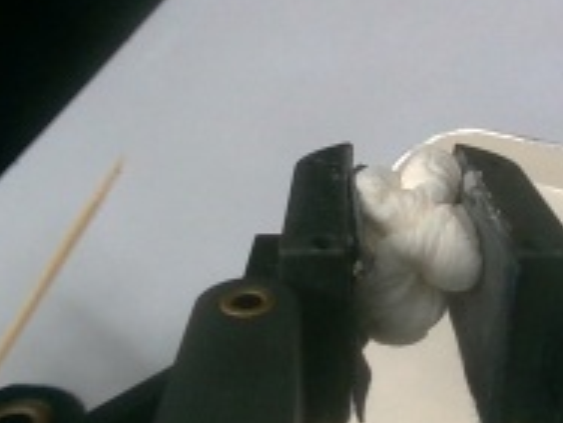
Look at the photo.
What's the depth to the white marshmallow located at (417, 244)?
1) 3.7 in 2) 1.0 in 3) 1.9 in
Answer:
1
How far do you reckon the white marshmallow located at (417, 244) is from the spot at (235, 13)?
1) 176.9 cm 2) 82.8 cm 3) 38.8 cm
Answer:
3
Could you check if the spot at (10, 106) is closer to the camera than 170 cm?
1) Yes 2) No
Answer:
1
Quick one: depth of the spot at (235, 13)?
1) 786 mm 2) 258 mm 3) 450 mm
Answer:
3
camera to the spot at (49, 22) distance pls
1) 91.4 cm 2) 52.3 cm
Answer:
1
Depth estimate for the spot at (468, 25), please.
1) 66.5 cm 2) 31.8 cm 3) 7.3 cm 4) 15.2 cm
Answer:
2
